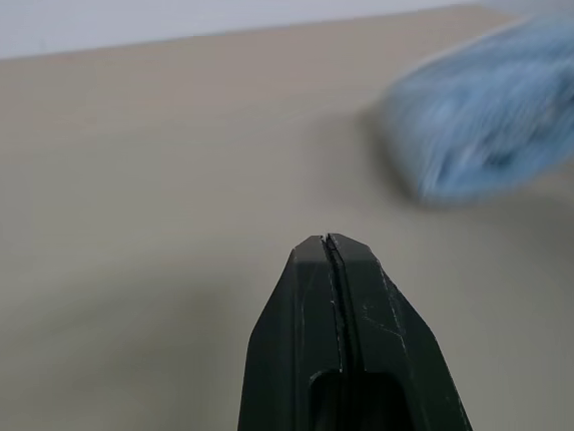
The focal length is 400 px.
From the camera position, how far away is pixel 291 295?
7.0 cm

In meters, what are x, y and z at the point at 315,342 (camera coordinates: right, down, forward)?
(0.004, 0.020, 0.061)

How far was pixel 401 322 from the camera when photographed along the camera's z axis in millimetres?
66

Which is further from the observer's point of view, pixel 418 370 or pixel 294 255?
pixel 294 255

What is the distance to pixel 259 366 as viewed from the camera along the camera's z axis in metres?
0.060

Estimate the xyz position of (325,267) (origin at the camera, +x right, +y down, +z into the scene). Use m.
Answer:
(0.007, 0.010, 0.075)

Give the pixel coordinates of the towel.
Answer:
(500, 112)

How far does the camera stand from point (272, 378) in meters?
0.058

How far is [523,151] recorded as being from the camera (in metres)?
0.223

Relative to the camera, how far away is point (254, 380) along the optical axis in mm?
58

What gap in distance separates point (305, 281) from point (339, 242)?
0.68 inches

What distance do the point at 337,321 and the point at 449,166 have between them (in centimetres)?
17.8

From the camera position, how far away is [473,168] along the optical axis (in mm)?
222

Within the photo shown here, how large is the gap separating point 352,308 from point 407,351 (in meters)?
0.011

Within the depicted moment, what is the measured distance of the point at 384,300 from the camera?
0.069 metres
